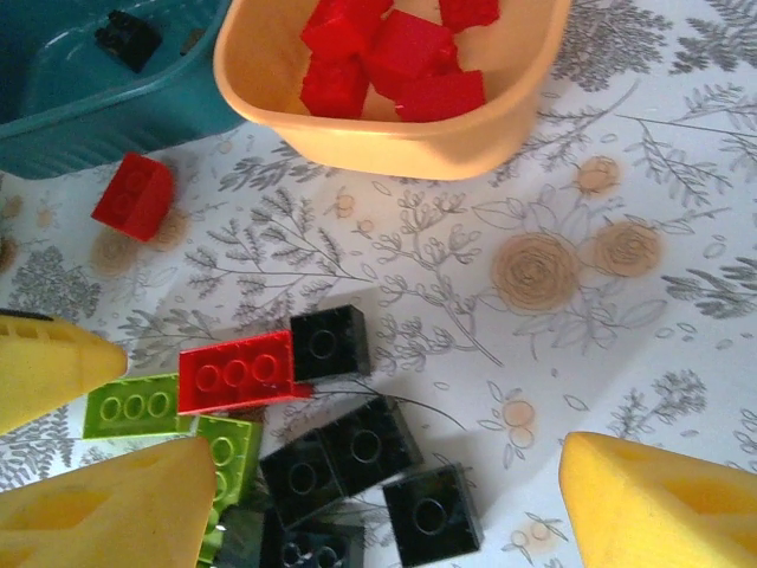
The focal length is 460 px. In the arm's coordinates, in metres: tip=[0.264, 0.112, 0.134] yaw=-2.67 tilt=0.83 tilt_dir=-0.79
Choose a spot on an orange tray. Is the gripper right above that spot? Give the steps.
Orange tray: pixel (403, 148)
Going straight down, the gripper lands at: (472, 452)
Gap right in the image ≈ -0.012 m
Gap up in the image ≈ 0.124 m
Image right, in the arm's axes = (cos(yaw), sin(yaw)) = (cos(-2.67), sin(-2.67)) = (-0.891, -0.454)
Image up, in the arm's axes = (-sin(yaw), cos(yaw)) = (0.454, -0.891)
Move = gap right × image right + gap up × image up = -0.012 × (-0.891, -0.454) + 0.124 × (0.454, -0.891) = (0.067, -0.105) m
New position = tip + move = (0.264, 0.112) + (0.067, -0.105) = (0.331, 0.007) m
Length of the move = √(0.067² + (-0.105)²) = 0.125 m
Lined up (within 0.02 m)? 0.125 ≥ 0.02, so no
